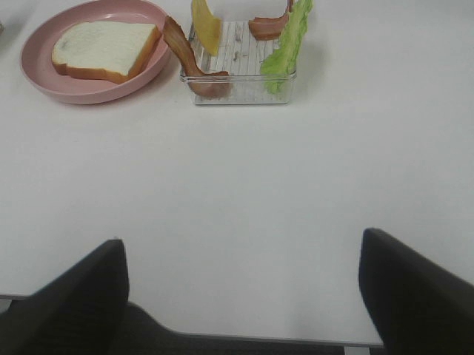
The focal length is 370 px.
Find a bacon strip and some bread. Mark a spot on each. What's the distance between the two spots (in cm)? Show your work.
Bacon strip: pixel (265, 29), depth: about 51.5 cm
Bread: pixel (111, 51), depth: about 48.6 cm
Difference across the image: about 20.7 cm
Depth difference = 51.5 - 48.6 = 2.9 cm
Total distance = sqrt(difference across the image^2 + depth difference^2) = sqrt(20.7^2 + 2.9^2) = 20.9 cm
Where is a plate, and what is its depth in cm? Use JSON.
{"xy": [63, 88], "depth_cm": 47.6}
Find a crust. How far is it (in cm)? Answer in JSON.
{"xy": [79, 73], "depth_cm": 47.7}
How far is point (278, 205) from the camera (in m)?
0.362
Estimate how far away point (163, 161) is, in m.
0.405
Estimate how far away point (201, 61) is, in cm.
49.3
